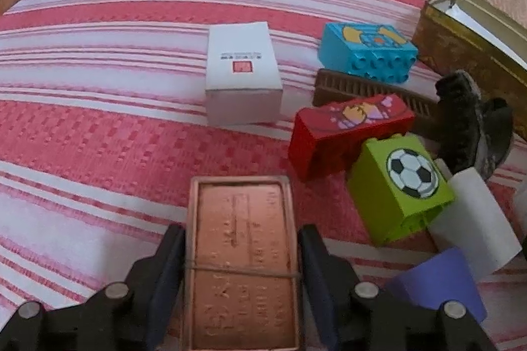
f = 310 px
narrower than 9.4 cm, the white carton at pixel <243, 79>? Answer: yes
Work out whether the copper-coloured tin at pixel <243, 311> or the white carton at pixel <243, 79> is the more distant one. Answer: white carton
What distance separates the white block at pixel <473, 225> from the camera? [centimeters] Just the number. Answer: 9.8
